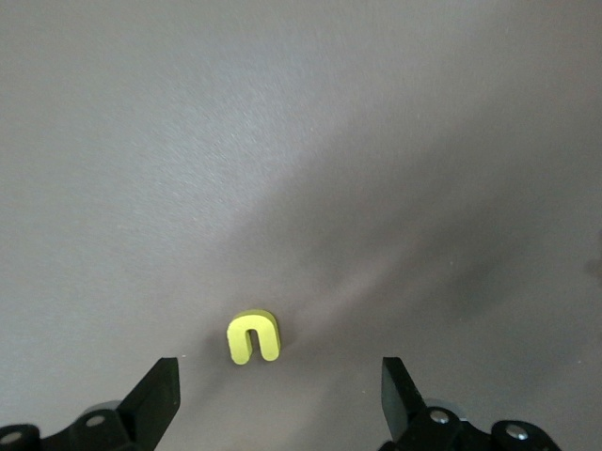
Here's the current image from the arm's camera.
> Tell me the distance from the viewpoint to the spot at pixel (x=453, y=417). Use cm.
approx. 10.4 cm
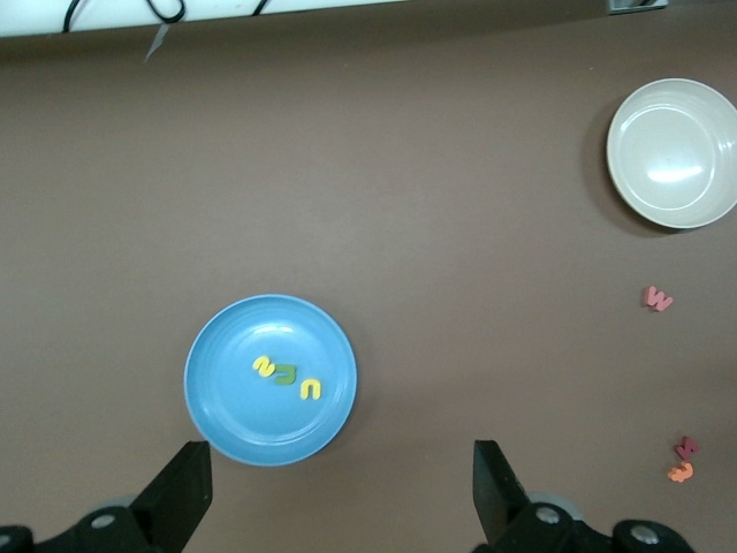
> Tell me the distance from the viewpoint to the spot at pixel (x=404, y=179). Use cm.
approx. 56.6 cm
